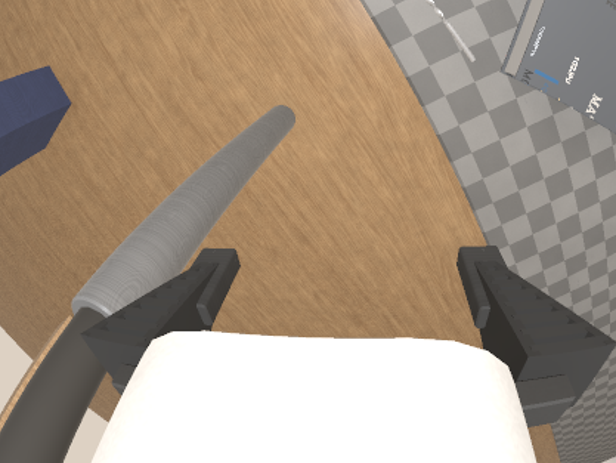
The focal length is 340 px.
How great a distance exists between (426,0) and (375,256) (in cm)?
113.2

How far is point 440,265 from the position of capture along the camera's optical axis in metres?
1.21

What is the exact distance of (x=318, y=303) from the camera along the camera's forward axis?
142.1cm

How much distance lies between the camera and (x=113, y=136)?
3.829 ft

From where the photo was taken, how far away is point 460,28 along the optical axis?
5.81 inches

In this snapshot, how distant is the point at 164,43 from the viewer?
0.95 m

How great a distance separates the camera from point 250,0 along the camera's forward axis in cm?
84.0

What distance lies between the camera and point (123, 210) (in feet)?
4.44

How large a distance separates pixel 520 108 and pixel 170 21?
3.650 ft

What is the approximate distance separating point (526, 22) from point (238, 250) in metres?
1.28

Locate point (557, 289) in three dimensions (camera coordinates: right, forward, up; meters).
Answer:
(0.201, 0.223, -0.048)

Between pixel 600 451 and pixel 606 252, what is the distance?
0.62 metres

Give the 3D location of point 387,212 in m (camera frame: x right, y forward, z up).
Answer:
(0.268, 1.130, 0.065)

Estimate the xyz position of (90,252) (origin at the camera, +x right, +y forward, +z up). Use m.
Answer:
(-1.138, 1.550, -0.105)

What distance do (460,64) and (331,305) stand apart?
1317 millimetres

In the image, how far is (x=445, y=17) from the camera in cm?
14.6

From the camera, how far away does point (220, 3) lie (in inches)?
33.69
